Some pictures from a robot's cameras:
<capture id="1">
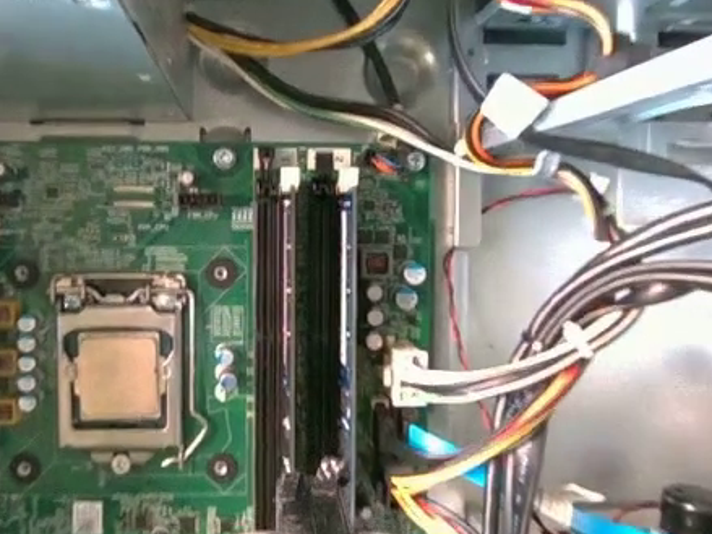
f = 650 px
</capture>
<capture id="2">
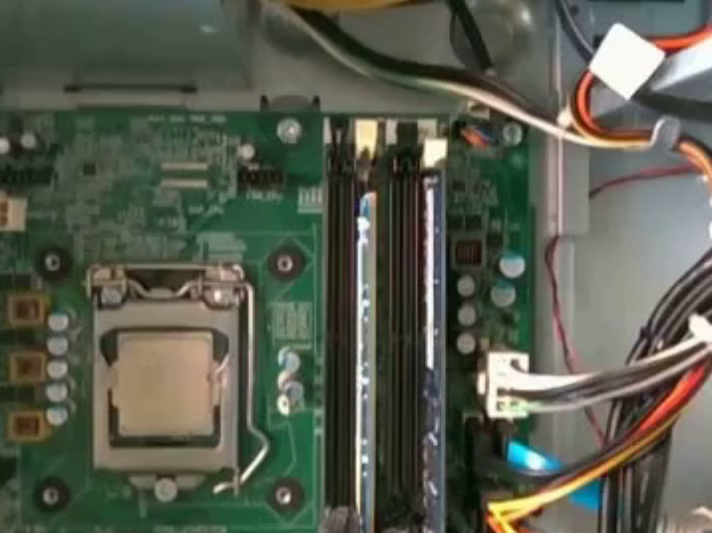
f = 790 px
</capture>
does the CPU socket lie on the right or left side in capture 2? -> left
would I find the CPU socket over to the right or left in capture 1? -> left
